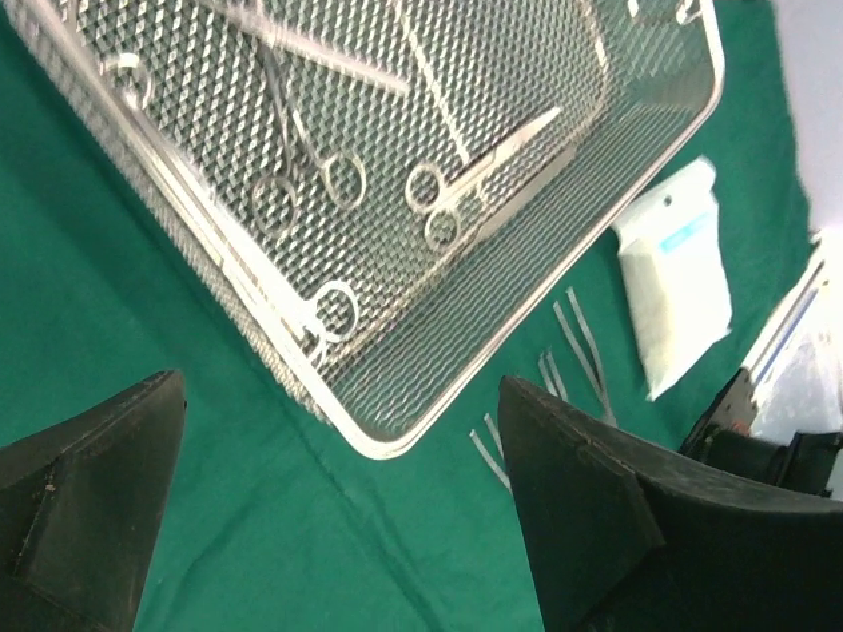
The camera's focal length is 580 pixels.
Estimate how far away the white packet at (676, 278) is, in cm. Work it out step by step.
Real span ≈ 7.3 cm
Endpoints: (627, 289), (722, 269)
Apparent span = √((722 - 627)² + (289 - 269)²) = 97 px
Depth = focal length × real span / apparent span = 580 × 7.3 / 97 = 43.6 cm
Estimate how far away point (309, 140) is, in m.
0.282
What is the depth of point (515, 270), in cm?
32.5
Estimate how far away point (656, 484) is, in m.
0.075
